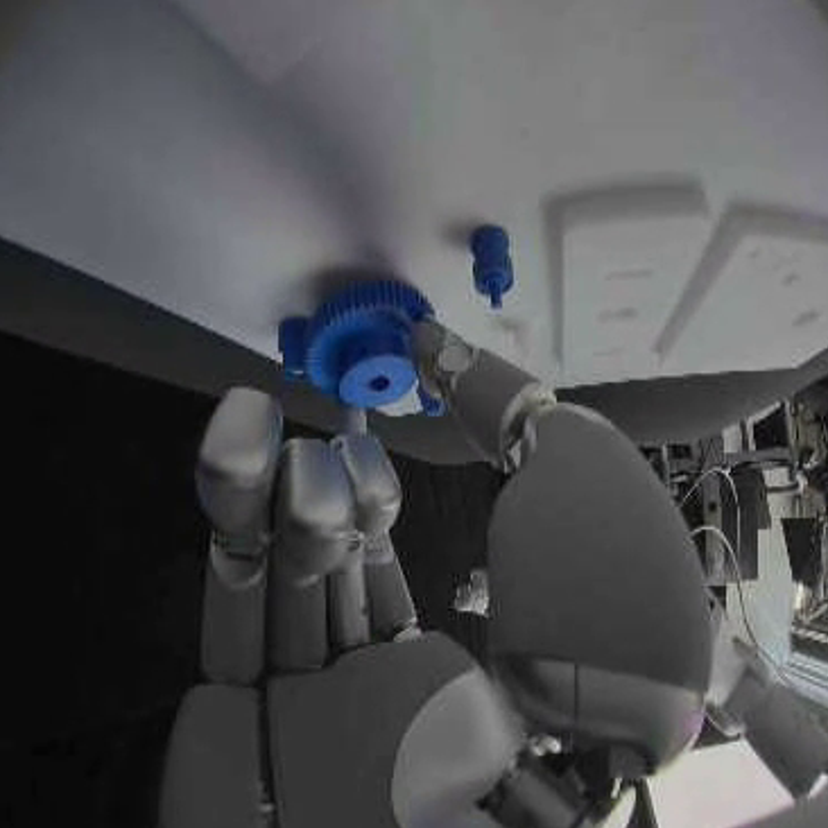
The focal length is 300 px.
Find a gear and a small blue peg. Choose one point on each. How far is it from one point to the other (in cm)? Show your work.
Gear: pixel (365, 340), depth: about 12.0 cm
Small blue peg: pixel (489, 259), depth: about 8.8 cm
Difference in the image plane: about 4.7 cm
Depth difference = 12.0 - 8.8 = 3.2 cm
Distance = sqrt(difference in the image plane^2 + depth difference^2) = sqrt(4.7^2 + 3.2^2) = 5.7 cm
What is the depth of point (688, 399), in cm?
25.1
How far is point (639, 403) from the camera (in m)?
0.281
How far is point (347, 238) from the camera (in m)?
0.093
